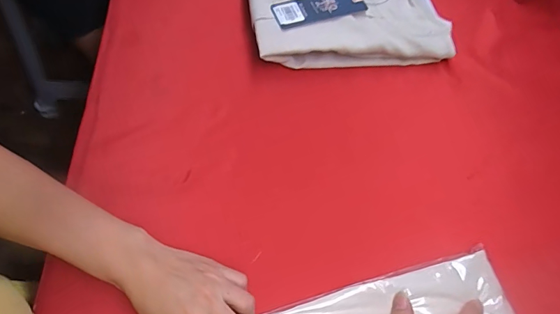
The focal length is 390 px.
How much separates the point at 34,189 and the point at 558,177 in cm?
55.5

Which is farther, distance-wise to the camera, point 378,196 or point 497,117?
point 497,117

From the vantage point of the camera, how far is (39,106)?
1.244 meters

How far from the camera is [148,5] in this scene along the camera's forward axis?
20.38 inches

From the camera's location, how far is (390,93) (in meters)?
0.515

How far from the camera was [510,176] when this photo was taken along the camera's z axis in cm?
48.5

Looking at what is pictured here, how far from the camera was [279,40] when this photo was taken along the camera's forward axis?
1.575ft

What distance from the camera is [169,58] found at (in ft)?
1.592

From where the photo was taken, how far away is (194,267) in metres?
0.353

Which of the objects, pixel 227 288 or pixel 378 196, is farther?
pixel 378 196

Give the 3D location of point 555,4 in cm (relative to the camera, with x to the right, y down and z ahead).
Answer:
(39.2, -22.1, 61.0)

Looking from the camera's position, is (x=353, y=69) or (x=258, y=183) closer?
(x=258, y=183)

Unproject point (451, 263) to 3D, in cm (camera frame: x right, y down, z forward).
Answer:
(16.8, 10.6, 41.9)

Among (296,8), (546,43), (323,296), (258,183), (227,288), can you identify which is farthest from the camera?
(546,43)

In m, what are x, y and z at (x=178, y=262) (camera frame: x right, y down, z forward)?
(-0.094, 0.097, 0.352)

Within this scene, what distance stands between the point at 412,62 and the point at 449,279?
0.272m

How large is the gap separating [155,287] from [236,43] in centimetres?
30.9

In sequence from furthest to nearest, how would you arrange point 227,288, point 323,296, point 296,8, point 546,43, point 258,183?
1. point 546,43
2. point 296,8
3. point 258,183
4. point 323,296
5. point 227,288

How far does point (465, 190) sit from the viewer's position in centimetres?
47.0

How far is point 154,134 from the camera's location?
441mm

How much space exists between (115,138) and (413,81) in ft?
1.242

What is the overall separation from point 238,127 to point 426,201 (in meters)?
0.226

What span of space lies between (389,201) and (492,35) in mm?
290
